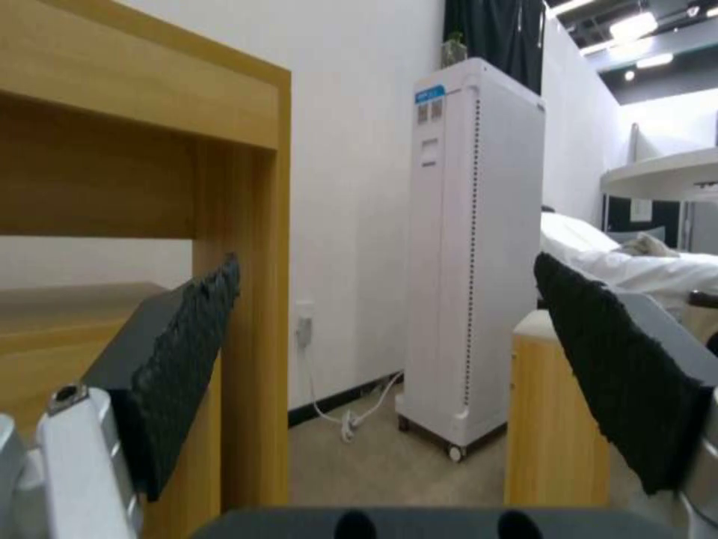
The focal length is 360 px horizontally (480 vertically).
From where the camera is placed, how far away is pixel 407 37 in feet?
6.187

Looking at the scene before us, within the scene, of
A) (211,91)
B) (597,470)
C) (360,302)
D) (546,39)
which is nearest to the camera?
(211,91)

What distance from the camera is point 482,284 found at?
1271mm

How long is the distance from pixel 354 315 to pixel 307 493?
2.532 feet

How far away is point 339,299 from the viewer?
1.703 meters

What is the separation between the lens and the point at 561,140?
308.7 centimetres

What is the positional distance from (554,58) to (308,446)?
2.894 m

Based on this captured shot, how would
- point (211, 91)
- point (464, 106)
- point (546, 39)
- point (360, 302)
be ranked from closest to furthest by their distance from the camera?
point (211, 91) < point (464, 106) < point (360, 302) < point (546, 39)

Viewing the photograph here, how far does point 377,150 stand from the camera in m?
1.800

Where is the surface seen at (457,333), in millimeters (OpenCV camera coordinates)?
(332, 164, 1239)

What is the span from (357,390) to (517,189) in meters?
1.009

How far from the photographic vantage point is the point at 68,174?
0.648 metres

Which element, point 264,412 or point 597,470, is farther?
point 597,470

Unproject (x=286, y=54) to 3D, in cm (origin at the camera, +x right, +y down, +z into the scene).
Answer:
(-28.5, -63.1, 142.2)

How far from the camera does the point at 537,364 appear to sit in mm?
940

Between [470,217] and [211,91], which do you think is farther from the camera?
[470,217]

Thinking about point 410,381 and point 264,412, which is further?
point 410,381

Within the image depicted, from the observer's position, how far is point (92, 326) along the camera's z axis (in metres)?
0.455

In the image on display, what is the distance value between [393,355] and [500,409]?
688 mm

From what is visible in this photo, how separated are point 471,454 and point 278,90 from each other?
1.169 meters

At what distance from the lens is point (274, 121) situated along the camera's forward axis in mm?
578

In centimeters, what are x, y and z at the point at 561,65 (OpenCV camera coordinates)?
(166.3, -126.0, 298.2)

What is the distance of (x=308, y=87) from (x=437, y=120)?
1.877ft
